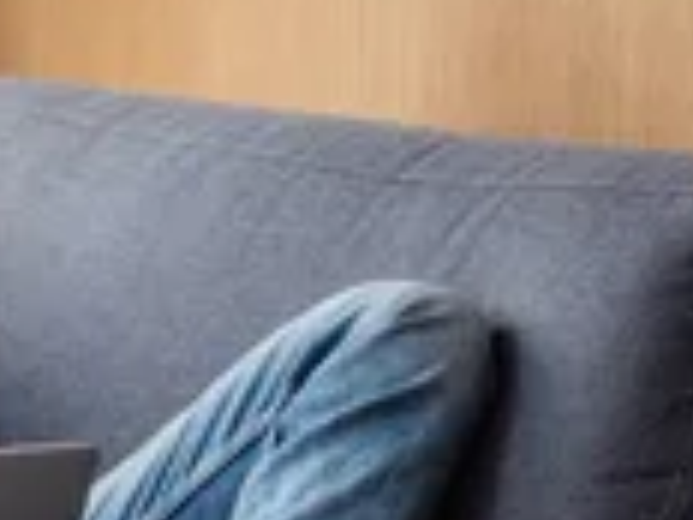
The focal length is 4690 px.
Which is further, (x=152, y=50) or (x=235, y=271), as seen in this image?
(x=152, y=50)

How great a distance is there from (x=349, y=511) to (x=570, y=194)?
0.23m

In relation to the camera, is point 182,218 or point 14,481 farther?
point 182,218

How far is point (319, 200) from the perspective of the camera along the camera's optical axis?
278 cm

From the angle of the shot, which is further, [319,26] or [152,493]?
[319,26]

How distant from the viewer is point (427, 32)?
3328 millimetres

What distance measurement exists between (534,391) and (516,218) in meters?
0.14

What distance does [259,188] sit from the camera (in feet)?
9.29

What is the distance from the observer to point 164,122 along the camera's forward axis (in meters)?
2.98

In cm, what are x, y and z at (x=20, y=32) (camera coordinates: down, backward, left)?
(-19, -396, 27)

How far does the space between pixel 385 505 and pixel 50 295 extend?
46cm

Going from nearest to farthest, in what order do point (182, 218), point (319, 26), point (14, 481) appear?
point (14, 481)
point (182, 218)
point (319, 26)

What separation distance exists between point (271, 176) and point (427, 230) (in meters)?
0.18

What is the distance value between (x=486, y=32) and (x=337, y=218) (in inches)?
20.6

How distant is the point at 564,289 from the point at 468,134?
49cm

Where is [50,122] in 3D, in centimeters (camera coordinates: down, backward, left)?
(-9, -307, 19)

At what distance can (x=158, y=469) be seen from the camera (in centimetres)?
264

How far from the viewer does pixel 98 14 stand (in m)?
3.83

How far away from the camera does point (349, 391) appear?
249 centimetres

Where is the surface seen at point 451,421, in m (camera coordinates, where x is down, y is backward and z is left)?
(0.08, -2.49, -0.05)

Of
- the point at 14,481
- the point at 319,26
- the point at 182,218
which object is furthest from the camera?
the point at 319,26

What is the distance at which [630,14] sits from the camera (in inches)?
121

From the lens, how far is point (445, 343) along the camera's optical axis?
2.50 metres
